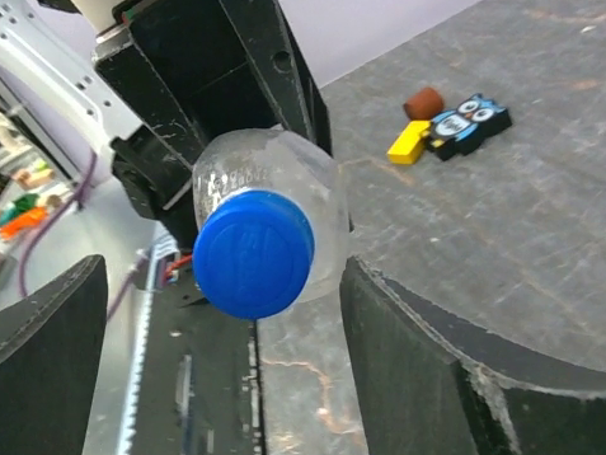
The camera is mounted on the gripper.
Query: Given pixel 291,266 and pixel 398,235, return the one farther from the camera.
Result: Pixel 398,235.
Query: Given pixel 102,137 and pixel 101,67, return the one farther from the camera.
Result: Pixel 102,137.
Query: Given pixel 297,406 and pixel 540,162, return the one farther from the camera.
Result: Pixel 540,162.
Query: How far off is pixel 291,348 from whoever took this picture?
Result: Around 43.5 centimeters.
